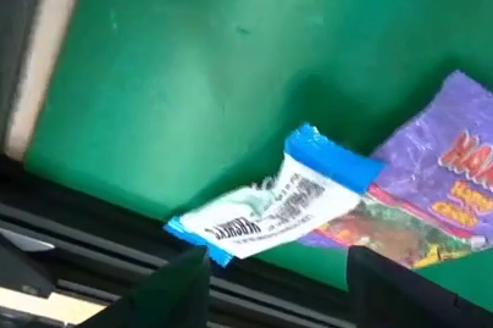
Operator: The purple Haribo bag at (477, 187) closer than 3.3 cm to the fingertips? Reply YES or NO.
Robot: NO.
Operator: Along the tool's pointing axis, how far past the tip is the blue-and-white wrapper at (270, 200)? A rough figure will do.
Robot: Around 3 cm.
